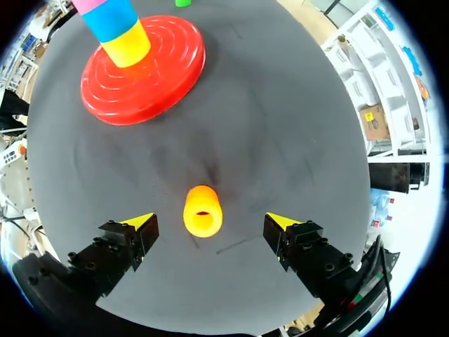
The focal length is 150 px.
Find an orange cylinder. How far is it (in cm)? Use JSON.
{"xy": [203, 214], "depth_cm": 10.2}
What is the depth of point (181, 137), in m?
0.14
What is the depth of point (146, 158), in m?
0.14
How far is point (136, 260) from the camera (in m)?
0.06
